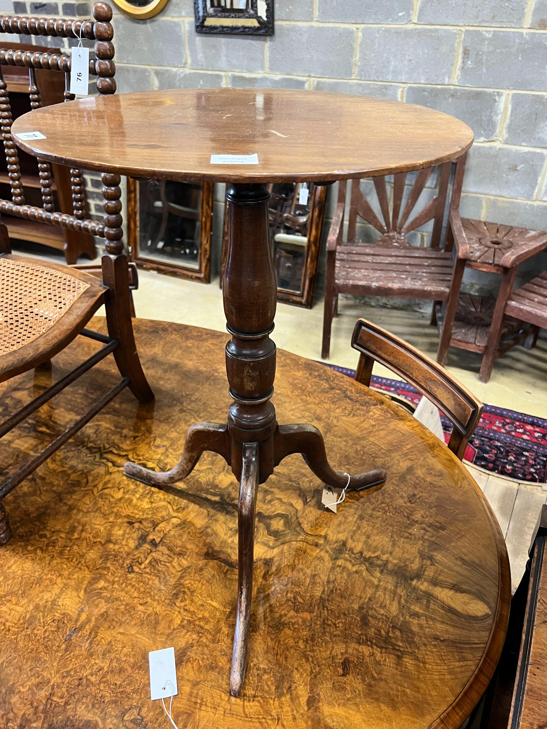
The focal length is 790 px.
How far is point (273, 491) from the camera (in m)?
1.192
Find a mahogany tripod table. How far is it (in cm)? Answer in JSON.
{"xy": [248, 264], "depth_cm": 98.3}
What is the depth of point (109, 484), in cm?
119.4
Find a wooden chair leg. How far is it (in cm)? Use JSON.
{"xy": [121, 291], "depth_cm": 133.2}
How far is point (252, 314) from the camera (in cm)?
101.2
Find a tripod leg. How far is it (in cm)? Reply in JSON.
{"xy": [245, 563], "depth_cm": 100.1}
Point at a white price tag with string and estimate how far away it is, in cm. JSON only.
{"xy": [79, 68], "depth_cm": 128.5}
